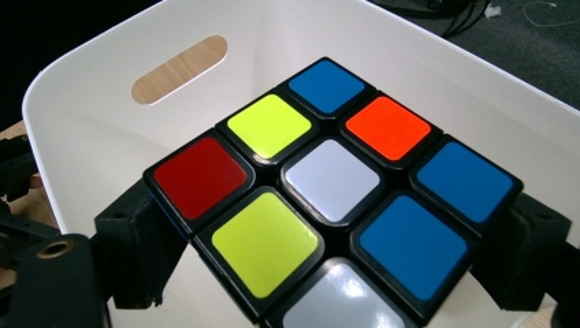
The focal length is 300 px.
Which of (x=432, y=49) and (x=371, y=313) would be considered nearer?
(x=371, y=313)

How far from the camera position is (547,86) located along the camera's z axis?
3.565 feet

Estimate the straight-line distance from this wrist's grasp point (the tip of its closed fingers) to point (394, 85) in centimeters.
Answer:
10.9

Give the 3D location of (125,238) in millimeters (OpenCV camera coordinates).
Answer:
(-37, 17, 67)

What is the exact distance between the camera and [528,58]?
1163mm

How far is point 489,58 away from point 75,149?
4.694ft

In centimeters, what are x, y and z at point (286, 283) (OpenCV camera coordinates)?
(-0.1, 2.3, 5.7)

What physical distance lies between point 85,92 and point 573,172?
26.8 centimetres

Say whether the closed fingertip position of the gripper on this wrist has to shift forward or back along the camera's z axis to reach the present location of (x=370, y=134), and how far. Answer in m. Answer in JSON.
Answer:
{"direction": "back", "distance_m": 0.037}

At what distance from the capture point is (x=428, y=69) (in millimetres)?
160

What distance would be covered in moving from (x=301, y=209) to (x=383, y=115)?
0.034 m

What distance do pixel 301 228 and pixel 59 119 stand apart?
0.600 ft

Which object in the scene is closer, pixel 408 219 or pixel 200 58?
pixel 408 219

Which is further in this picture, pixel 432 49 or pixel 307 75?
pixel 432 49

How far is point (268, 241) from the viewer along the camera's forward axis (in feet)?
0.203

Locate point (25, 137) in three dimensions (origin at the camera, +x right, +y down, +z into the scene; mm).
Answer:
(-243, -24, 271)

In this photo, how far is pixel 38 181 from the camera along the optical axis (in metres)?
0.275

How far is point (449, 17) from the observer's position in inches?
51.87

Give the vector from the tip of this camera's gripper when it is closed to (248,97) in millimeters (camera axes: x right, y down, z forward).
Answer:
(-49, -72, 181)

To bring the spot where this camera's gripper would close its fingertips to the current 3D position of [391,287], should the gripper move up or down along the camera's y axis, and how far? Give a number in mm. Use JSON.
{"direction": "down", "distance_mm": 17}

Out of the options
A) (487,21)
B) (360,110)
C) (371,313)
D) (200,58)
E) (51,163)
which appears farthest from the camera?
(487,21)

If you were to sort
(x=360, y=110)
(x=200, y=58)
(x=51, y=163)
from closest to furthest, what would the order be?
(x=360, y=110) < (x=51, y=163) < (x=200, y=58)

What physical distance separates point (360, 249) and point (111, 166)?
21.0cm

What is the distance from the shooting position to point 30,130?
14.6 cm

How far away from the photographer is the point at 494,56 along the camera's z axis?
1183 mm

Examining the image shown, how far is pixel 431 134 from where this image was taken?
75 millimetres

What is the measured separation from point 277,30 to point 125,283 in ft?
0.724
